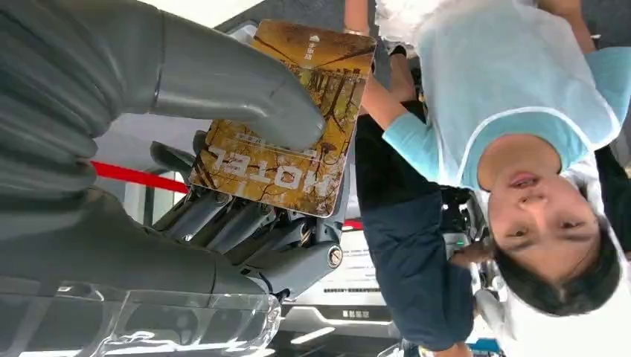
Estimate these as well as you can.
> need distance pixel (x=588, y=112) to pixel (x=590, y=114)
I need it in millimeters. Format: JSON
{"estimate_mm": 5}
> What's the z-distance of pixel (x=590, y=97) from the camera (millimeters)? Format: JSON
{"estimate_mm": 638}
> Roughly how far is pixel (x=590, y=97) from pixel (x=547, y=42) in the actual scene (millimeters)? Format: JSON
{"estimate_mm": 145}
